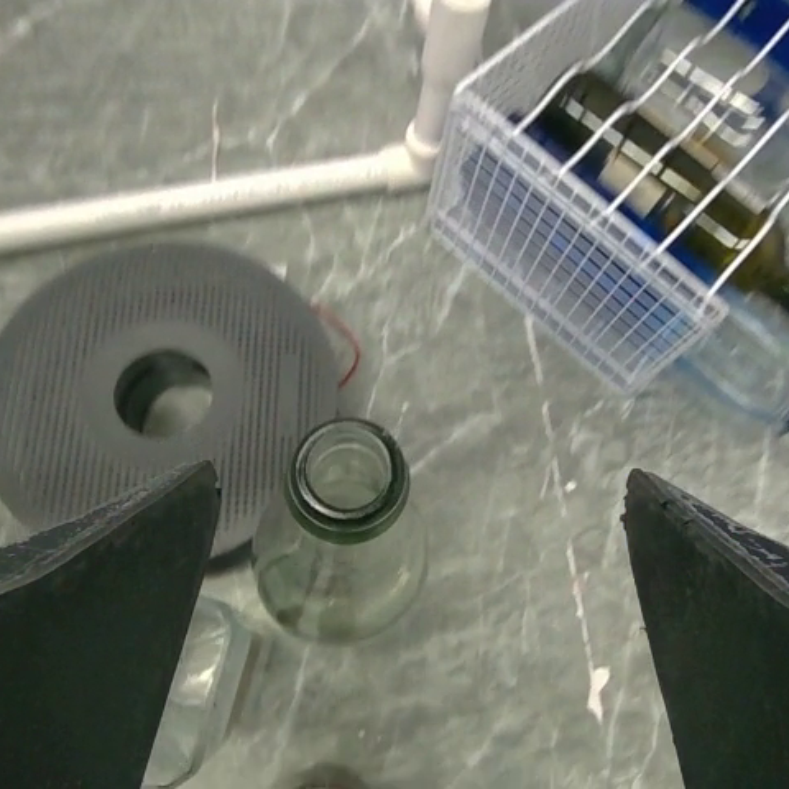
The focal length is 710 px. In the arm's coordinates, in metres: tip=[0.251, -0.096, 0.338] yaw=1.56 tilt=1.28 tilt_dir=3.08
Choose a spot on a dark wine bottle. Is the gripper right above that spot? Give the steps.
Dark wine bottle: pixel (679, 181)
Where the gripper would land: (405, 509)
Error right in the image ~ 0.213 m
Error up in the image ~ 0.298 m
Image right, in the arm's axes = (cos(yaw), sin(yaw)) = (cos(1.56), sin(1.56)) = (0.011, 1.000)
Image up, in the arm's axes = (-sin(yaw), cos(yaw)) = (-1.000, 0.011)
Move = error right * image right + error up * image up = 0.213 * (0.011, 1.000) + 0.298 * (-1.000, 0.011) = (-0.296, 0.216) m
New position = tip + move = (0.251, -0.096) + (-0.296, 0.216) = (-0.045, 0.120) m
Length of the move = sqrt((-0.296)**2 + 0.216**2) = 0.366 m
Lined up (within 0.02 m)? 0.366 >= 0.02, so no
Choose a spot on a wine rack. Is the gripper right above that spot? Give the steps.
Wine rack: pixel (646, 321)
Where the gripper would land: (405, 509)
Error right in the image ~ 0.168 m
Error up in the image ~ 0.172 m
Image right, in the arm's axes = (cos(yaw), sin(yaw)) = (cos(1.56), sin(1.56)) = (0.011, 1.000)
Image up, in the arm's axes = (-sin(yaw), cos(yaw)) = (-1.000, 0.011)
Move = error right * image right + error up * image up = 0.168 * (0.011, 1.000) + 0.172 * (-1.000, 0.011) = (-0.170, 0.170) m
New position = tip + move = (0.251, -0.096) + (-0.170, 0.170) = (0.081, 0.074) m
Length of the move = sqrt((-0.170)**2 + 0.170**2) = 0.240 m
Lined up (within 0.02 m)? 0.240 >= 0.02, so no
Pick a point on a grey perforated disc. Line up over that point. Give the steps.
Grey perforated disc: pixel (171, 311)
Where the gripper would land: (405, 509)
Error right in the image ~ -0.119 m
Error up in the image ~ 0.169 m
Image right, in the arm's axes = (cos(yaw), sin(yaw)) = (cos(1.56), sin(1.56)) = (0.011, 1.000)
Image up, in the arm's axes = (-sin(yaw), cos(yaw)) = (-1.000, 0.011)
Move = error right * image right + error up * image up = -0.119 * (0.011, 1.000) + 0.169 * (-1.000, 0.011) = (-0.170, -0.117) m
New position = tip + move = (0.251, -0.096) + (-0.170, -0.117) = (0.081, -0.213) m
Length of the move = sqrt((-0.170)**2 + (-0.117)**2) = 0.206 m
Lined up to begin with (within 0.02 m)? 0.206 >= 0.02, so no
